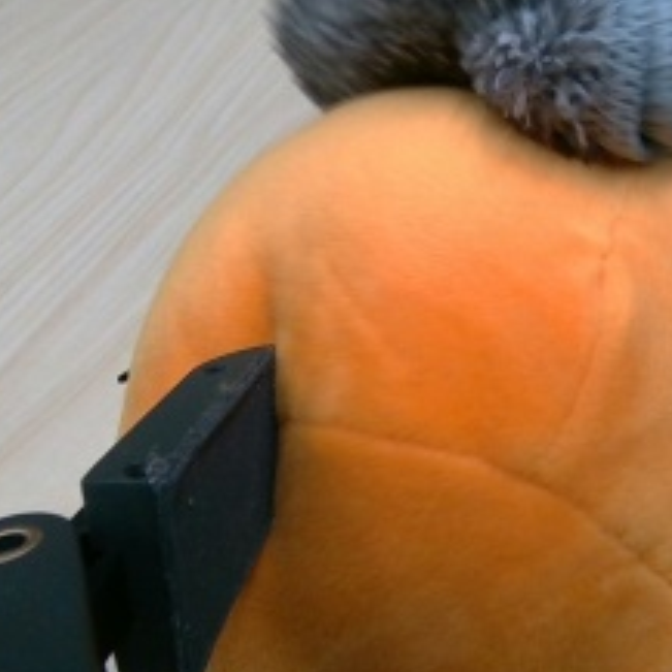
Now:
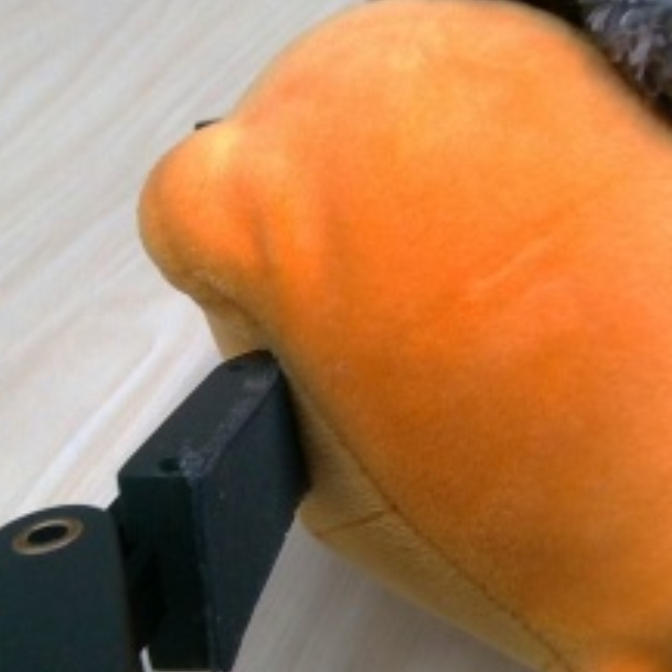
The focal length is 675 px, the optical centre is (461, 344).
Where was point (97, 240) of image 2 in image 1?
[168, 232]
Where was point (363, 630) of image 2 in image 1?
hidden
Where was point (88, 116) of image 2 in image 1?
[145, 123]
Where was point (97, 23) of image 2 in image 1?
[143, 40]
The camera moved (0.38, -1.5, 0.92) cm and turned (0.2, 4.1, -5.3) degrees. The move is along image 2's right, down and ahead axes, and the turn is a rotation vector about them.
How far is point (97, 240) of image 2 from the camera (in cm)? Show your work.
Same point in image 1: (168, 232)
Lens distortion: small
Corrected for the turn = (168, 232) rotated by (-0.2, -4.1, 5.3) degrees = (121, 201)
Parallax in y = 201 - 240 = -39 px
Pixels from centre = 201 - 344 = -143 px
Depth = (focal length * move down - pixels from centre * move ahead) / parallax = (675 * (-1.5) - (-143) * 0.92) / (-39) = (-1012.5 - (-131.56)) / (-39) = -880.94 / (-39) = 22.6 cm
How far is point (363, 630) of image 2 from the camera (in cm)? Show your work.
Same point in image 1: hidden, so can't triangulate
Estimated depth: about 15.2 cm
